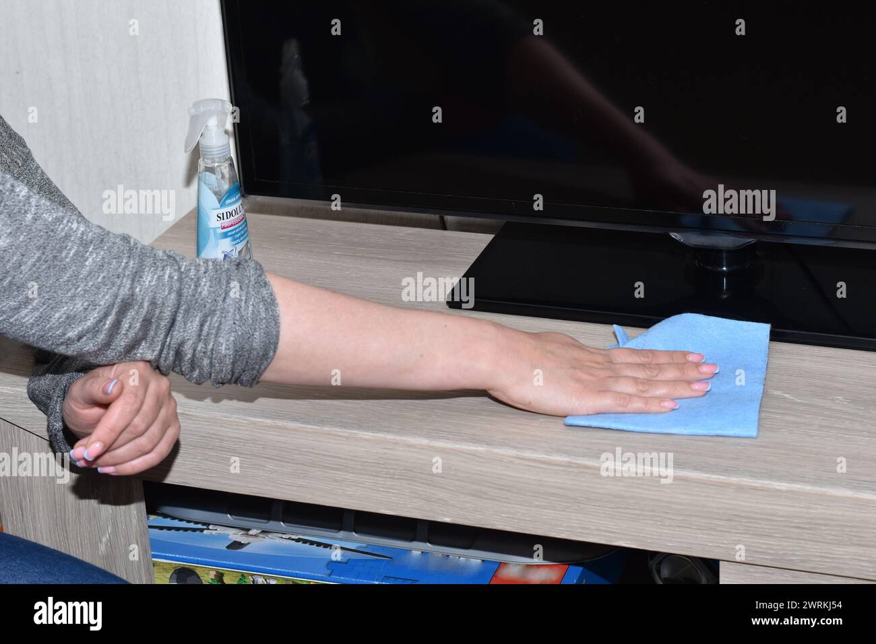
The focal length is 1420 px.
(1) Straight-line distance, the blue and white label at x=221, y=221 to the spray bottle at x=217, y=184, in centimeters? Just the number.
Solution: 4.3
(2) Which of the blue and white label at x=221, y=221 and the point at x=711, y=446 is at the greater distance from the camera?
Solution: blue and white label at x=221, y=221
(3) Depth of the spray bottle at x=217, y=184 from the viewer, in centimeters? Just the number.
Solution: 161.5
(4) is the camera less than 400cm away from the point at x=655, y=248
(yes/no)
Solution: yes
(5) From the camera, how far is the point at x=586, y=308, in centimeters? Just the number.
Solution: 158.2
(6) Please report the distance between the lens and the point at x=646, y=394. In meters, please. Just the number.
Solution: 1.420
